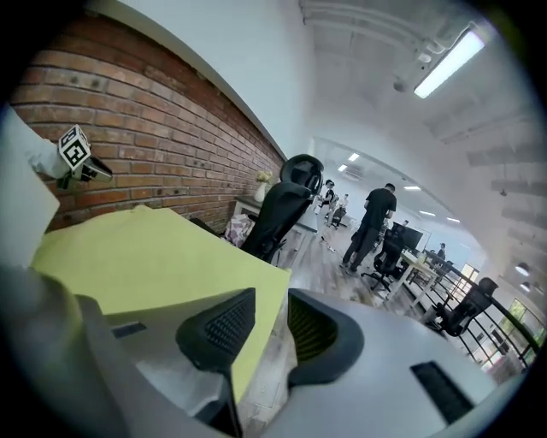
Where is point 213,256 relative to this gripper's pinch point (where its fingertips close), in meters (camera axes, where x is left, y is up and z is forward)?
(0.155, -0.033, 0.218)

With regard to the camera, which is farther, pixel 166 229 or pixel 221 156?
pixel 221 156

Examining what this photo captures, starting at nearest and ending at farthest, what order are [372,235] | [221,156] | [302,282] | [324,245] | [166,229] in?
[166,229] → [221,156] → [302,282] → [372,235] → [324,245]

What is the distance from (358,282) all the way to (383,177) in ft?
14.06

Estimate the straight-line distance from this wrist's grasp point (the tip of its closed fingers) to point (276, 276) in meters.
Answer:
0.25

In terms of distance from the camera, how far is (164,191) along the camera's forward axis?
55.1 centimetres

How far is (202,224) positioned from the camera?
2.262ft

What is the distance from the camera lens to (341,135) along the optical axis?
1.90 metres

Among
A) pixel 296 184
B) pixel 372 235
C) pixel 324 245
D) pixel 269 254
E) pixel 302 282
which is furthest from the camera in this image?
pixel 324 245

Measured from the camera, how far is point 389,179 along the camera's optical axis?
3660mm

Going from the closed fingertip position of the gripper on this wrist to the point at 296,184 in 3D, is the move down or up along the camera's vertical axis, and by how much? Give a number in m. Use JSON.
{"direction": "up", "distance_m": 0.210}

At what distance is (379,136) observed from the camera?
5.494ft

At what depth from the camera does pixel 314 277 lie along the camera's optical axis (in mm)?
1659

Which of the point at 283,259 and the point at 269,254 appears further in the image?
the point at 283,259

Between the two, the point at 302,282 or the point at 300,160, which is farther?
the point at 302,282

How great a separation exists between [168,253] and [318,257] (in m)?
2.38

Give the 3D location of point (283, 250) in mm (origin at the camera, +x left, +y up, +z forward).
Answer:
(-169, -438, 2139)

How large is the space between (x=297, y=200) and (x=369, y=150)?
2363 millimetres

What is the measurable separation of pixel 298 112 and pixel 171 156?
1761 millimetres

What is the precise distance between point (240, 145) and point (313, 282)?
173.5cm

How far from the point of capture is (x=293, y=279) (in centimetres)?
152.4

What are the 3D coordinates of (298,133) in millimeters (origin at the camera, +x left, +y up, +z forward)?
(-419, 1507, 1846)

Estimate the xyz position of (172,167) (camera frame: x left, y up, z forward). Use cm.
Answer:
(52.7, 29.8, 53.9)

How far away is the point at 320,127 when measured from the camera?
1.96 m

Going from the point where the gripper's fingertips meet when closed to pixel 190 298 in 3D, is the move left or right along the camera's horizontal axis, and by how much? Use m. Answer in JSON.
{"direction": "left", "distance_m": 0.146}

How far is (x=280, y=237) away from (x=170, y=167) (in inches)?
30.45

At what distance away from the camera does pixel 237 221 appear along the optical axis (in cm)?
99.4
